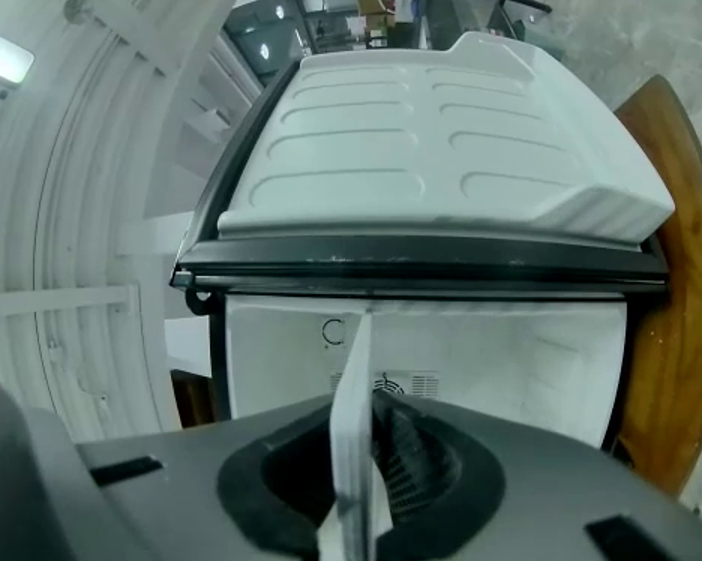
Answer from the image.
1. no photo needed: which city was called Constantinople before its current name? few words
Istanbul, in Turkey
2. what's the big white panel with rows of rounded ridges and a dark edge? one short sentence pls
It's the open door or lid of a fridge-like appliance.
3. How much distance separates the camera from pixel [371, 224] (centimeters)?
15.8 cm
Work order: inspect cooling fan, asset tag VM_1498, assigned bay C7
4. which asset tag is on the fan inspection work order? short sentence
The asset tag is VM_1498.
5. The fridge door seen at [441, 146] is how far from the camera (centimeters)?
18.1 cm
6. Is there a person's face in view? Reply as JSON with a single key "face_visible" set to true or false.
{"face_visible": false}
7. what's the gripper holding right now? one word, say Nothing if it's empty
Nothing
